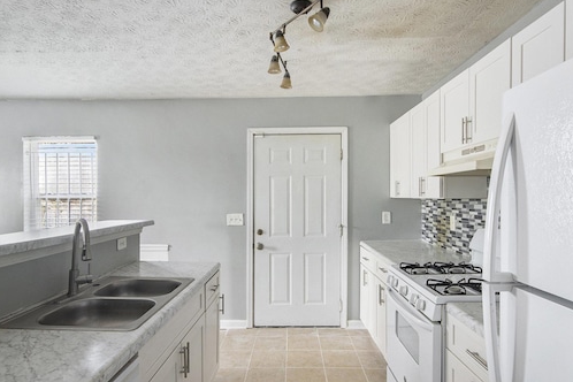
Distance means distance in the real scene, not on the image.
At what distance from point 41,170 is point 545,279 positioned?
4343 millimetres

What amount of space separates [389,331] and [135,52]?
2.68m

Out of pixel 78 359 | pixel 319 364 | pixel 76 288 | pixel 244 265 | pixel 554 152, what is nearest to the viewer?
pixel 554 152

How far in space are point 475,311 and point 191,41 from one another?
2.31 m

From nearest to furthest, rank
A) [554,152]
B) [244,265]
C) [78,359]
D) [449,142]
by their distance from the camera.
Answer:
[554,152]
[78,359]
[449,142]
[244,265]

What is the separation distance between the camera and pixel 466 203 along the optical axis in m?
2.63

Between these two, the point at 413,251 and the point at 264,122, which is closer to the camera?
the point at 413,251

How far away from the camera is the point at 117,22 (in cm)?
203

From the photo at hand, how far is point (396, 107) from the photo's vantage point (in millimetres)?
3485

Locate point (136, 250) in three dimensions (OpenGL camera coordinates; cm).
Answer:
(-108, -43, -231)

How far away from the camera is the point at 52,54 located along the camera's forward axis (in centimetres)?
248

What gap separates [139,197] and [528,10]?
354 cm

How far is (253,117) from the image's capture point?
3.48 meters

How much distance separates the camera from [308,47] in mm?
2379

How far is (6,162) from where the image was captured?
355 centimetres

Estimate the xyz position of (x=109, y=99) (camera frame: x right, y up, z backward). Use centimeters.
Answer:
(-189, 97, -351)

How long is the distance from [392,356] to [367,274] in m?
1.07

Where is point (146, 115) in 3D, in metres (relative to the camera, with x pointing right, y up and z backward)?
(-1.50, 0.80, -3.52)

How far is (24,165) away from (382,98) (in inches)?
155

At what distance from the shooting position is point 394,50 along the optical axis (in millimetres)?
2443

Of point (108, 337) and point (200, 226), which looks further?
point (200, 226)

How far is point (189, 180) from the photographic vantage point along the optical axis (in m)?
3.49

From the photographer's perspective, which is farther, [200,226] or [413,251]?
[200,226]
